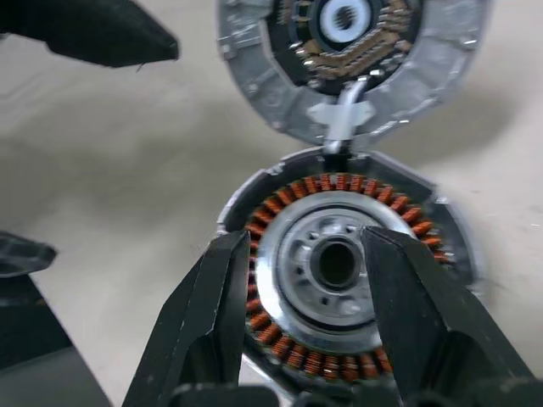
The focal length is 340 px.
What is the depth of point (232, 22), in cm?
13.2
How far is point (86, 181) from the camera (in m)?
0.204
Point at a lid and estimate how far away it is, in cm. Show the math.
Pixel: (293, 52)
Endpoints: (232, 75), (463, 75)
Size in the image = 463 − 232 = 231 px
Physical size ≈ 9.0 cm
Depth = focal length × physical size / size in the image = 340 × 9.0 / 231 = 13.2 cm
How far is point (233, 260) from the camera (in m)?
0.081
